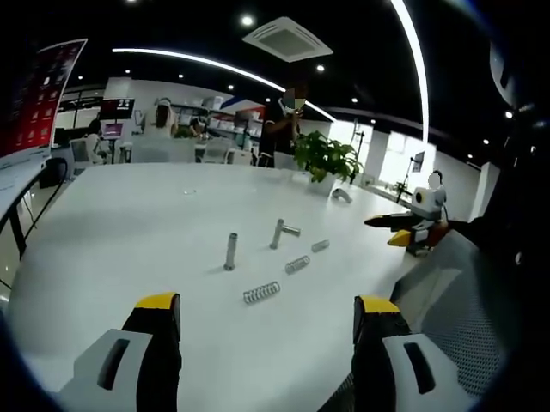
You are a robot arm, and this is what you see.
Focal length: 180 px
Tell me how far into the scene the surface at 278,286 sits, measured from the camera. Roughly 243 mm
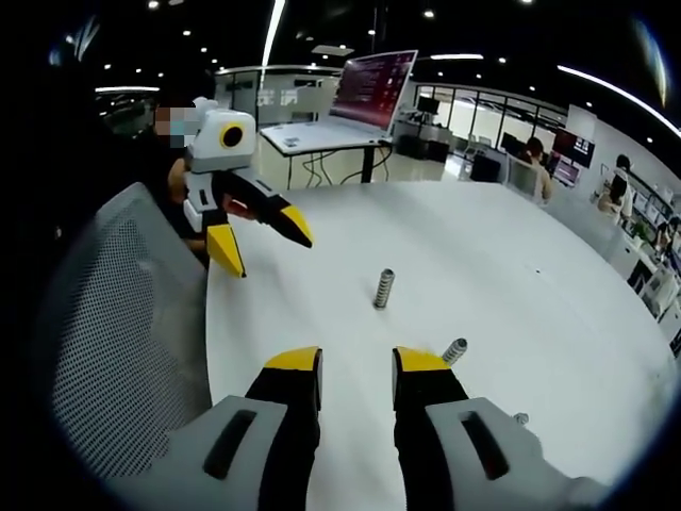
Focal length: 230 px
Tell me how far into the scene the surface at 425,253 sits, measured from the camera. Roughly 382 mm
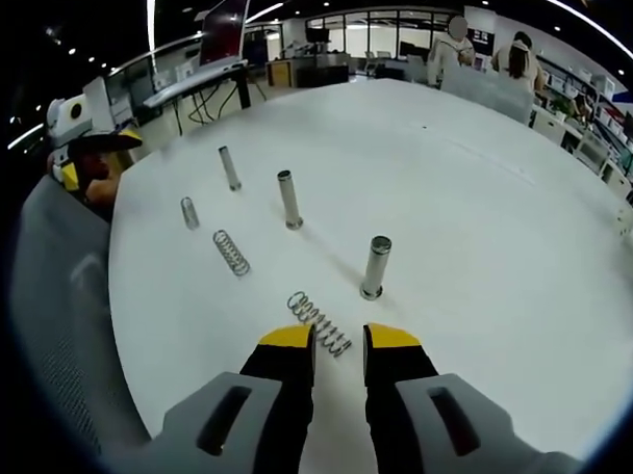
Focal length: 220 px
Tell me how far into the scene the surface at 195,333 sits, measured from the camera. Roughly 143 mm
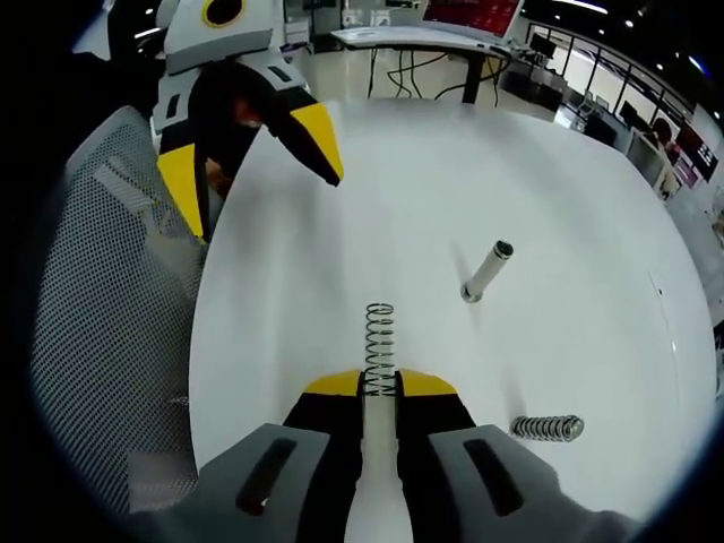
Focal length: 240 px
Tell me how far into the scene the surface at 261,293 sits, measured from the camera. Roughly 167 mm
